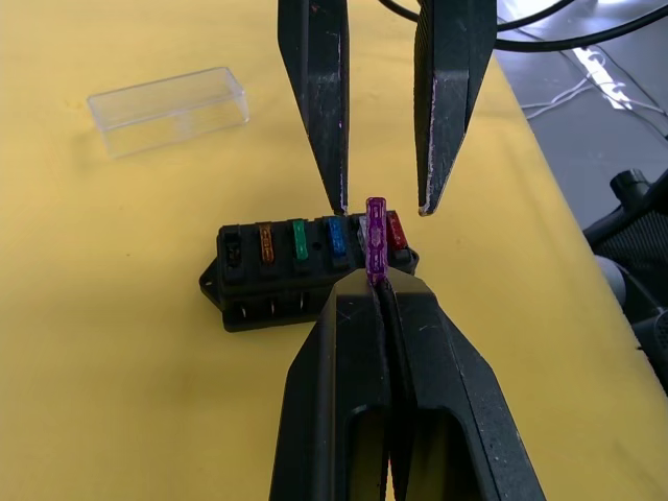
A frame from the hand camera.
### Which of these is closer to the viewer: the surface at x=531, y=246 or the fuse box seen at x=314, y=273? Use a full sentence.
Comparing how far the surface at x=531, y=246 and the fuse box seen at x=314, y=273 are from the camera, the nearer is the fuse box seen at x=314, y=273.

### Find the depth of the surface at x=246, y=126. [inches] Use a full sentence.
The range from the camera to the surface at x=246, y=126 is 10.8 inches.

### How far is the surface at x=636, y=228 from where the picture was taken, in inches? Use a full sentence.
The image puts the surface at x=636, y=228 at a depth of 22.4 inches.

